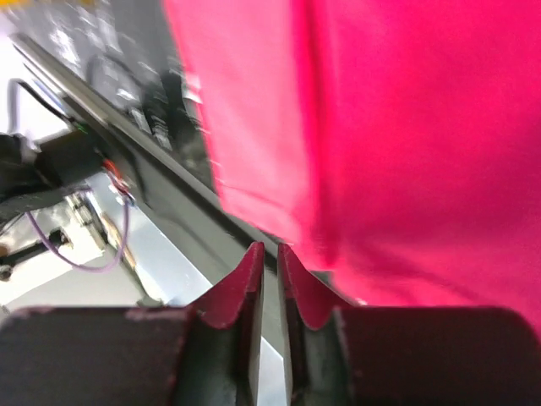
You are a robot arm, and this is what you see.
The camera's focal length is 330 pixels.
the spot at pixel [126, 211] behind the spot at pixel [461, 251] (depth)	37.9 centimeters
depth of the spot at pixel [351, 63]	10.2 centimeters
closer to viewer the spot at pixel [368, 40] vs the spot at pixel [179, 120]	the spot at pixel [368, 40]
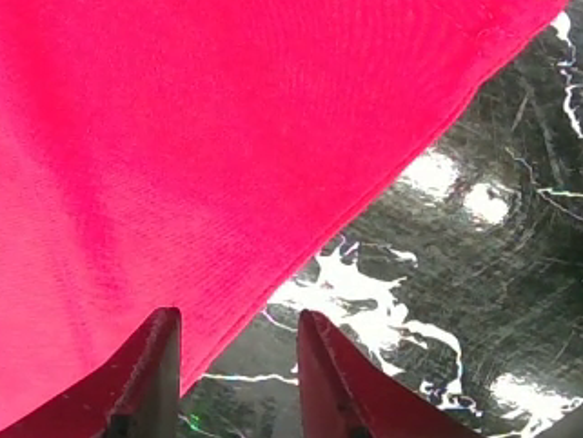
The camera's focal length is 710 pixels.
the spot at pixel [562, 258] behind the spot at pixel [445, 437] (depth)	12.6 centimeters
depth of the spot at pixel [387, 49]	17.2 centimeters
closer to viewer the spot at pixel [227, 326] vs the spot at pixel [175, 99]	the spot at pixel [175, 99]
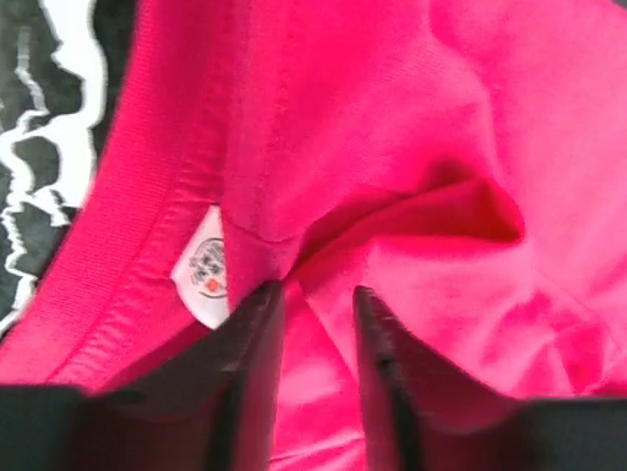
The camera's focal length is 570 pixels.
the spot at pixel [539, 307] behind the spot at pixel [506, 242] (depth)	4.2 centimeters
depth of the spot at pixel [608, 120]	16.7 centimeters
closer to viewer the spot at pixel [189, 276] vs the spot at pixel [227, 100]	the spot at pixel [227, 100]
